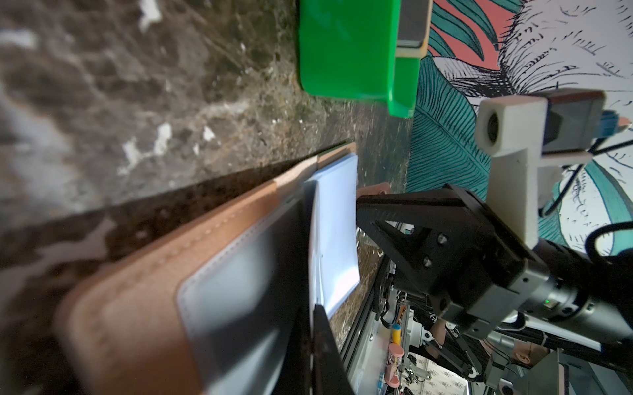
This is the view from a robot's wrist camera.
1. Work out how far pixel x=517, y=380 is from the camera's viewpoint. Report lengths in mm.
658 millimeters
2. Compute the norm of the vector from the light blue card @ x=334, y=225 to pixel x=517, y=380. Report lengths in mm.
945 millimeters
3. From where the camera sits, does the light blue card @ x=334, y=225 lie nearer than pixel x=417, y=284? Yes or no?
yes
